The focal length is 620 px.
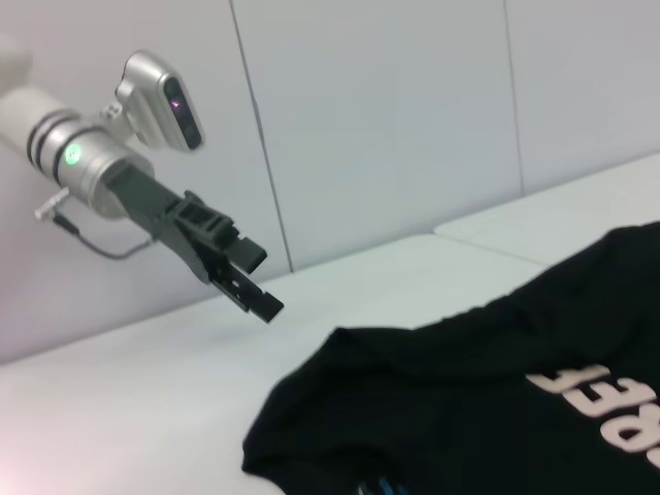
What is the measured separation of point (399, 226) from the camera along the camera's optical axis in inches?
34.73

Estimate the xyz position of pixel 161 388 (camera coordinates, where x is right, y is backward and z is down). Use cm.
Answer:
(-15.4, -55.3, 12.3)

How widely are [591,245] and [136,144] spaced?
0.508 metres

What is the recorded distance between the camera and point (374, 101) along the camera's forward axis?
82.5 cm

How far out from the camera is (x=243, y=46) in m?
0.744

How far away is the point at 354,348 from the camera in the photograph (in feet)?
1.714

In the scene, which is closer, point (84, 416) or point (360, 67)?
point (84, 416)

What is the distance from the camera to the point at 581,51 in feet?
3.071

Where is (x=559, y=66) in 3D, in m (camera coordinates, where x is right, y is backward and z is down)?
(0.328, -0.927, -0.269)

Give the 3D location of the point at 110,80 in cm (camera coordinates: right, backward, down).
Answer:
(-24.8, -69.4, -18.5)

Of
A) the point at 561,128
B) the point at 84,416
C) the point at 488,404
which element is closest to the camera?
the point at 488,404

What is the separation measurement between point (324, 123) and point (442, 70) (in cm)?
18.7

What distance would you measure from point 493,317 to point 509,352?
2.35 inches

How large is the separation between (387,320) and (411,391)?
0.153m

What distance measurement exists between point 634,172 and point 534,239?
12.17 inches

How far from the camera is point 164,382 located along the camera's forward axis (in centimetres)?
56.4

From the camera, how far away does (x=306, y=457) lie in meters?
0.400

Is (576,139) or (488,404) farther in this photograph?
(576,139)

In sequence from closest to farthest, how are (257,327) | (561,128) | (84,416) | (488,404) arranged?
(488,404), (84,416), (257,327), (561,128)

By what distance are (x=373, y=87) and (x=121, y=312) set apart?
425mm

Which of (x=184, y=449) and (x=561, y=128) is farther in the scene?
(x=561, y=128)

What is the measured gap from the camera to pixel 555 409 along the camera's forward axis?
40.3 cm

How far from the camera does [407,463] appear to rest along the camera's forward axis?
14.71 inches
